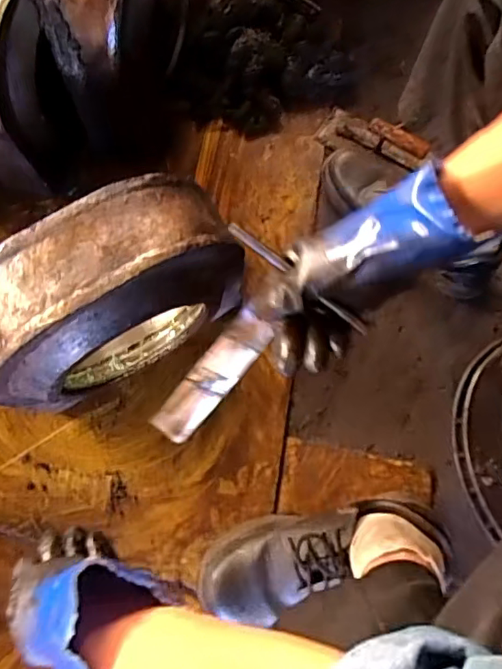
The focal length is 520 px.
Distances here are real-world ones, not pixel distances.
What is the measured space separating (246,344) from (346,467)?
0.27 meters

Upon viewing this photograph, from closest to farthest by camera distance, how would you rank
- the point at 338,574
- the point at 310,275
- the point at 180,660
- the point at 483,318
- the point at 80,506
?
the point at 180,660
the point at 310,275
the point at 338,574
the point at 80,506
the point at 483,318

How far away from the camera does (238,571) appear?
0.65 m

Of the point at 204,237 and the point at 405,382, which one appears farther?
the point at 405,382

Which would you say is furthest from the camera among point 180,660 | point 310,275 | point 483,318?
point 483,318

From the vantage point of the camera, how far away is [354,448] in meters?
0.72

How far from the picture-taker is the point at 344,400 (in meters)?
0.73

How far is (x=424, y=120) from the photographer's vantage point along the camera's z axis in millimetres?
605

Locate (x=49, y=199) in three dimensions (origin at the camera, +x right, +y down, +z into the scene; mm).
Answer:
(-320, -214, 762)

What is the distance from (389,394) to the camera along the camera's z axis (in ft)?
2.42

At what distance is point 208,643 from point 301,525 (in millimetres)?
323

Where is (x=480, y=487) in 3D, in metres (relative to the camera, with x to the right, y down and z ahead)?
(0.225, 0.138, 0.606)

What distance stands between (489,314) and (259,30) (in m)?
0.56

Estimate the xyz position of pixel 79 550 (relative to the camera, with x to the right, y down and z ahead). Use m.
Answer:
(-0.174, 0.201, 0.570)

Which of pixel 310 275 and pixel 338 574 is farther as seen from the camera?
pixel 338 574

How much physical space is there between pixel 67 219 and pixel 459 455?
1.545ft

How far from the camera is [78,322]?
438 mm

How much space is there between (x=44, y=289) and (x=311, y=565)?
39.8cm

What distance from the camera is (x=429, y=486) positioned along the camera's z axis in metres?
0.71

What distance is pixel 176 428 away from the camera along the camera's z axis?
1.884 feet

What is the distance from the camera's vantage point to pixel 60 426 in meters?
0.71

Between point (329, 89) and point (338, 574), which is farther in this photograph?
point (329, 89)

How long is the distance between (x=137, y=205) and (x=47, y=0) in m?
0.31
